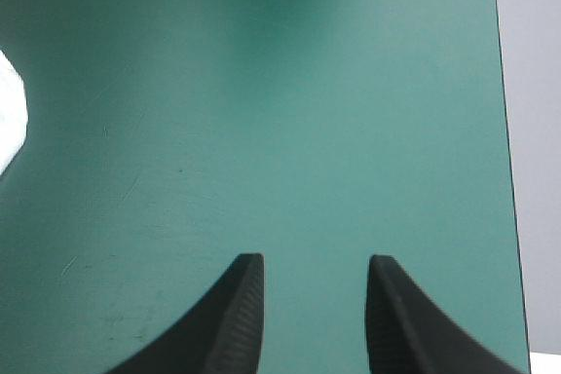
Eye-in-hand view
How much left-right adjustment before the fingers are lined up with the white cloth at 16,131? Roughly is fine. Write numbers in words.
left: ten inches
